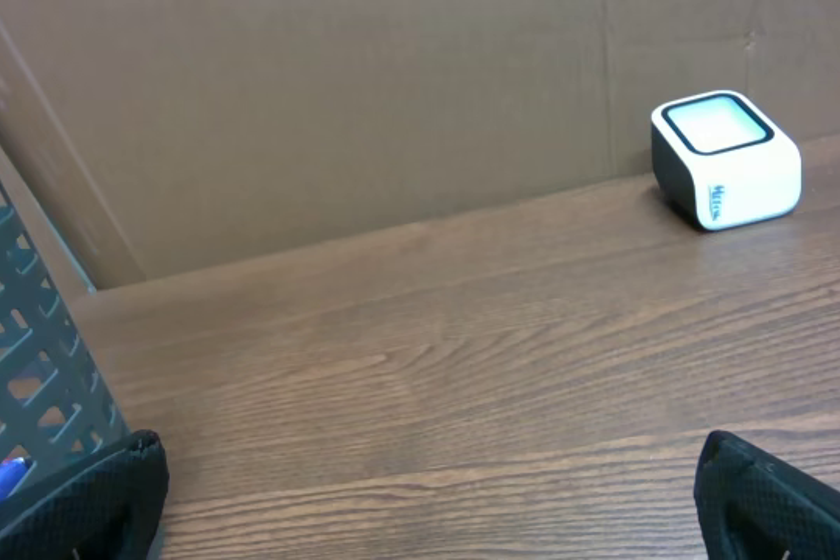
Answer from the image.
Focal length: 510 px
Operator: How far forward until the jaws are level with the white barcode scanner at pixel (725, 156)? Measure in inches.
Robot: 14.4 inches forward.
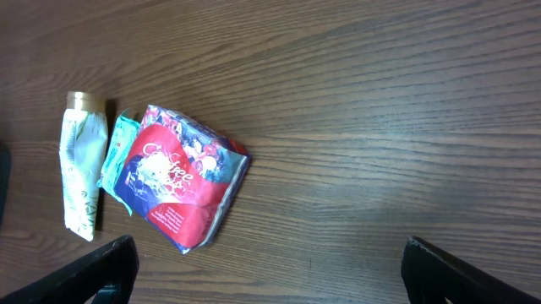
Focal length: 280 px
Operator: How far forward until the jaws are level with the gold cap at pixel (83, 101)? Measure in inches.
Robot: 12.0 inches forward.
